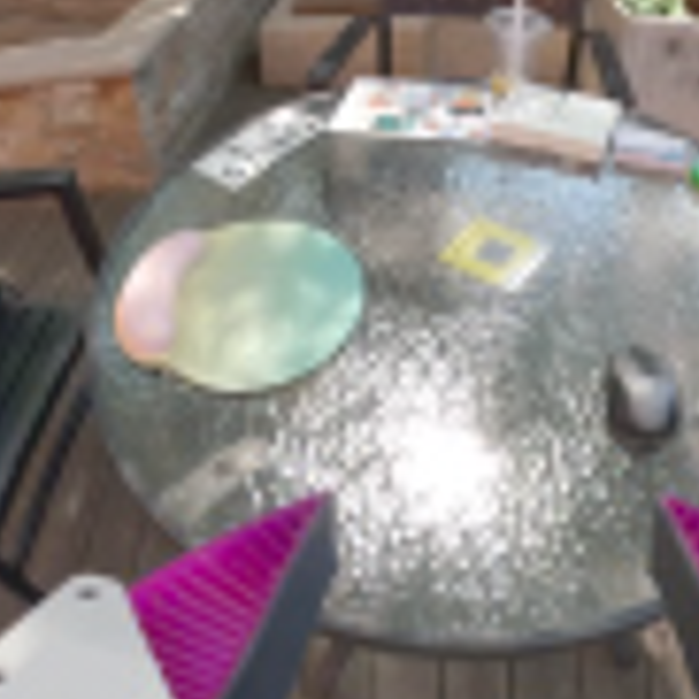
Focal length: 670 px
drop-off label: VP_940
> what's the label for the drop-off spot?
it's VP_940
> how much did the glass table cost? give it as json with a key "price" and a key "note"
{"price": null, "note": "can't tell the price from a photo"}
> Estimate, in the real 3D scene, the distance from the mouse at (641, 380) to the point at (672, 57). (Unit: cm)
Roughly 168.4 centimeters.
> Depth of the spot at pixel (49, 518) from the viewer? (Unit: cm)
It's about 131.5 centimeters away.
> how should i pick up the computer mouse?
grip it gently by its two sides and lift straight up, without pressing the buttons.
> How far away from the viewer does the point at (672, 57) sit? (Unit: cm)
Depth: 172.4 centimeters.
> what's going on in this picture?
a gripper with magenta inner pads is held over a round textured glass table outdoors, with a mouse, a pastel oval-looking object, a yellow and white square and some papers on it.
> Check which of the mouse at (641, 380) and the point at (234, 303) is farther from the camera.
That's the point at (234, 303).
